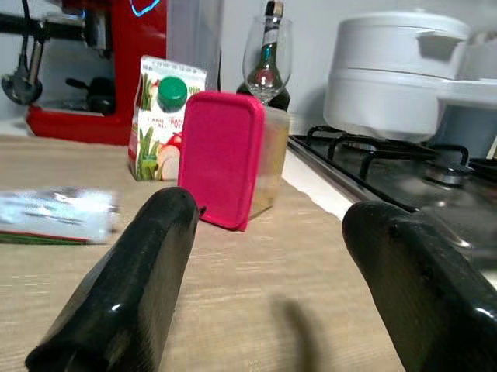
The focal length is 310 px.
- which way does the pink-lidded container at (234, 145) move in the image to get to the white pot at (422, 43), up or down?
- up
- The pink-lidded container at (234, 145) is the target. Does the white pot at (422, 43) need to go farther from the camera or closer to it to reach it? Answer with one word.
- closer
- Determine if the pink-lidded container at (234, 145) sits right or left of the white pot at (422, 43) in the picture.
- left
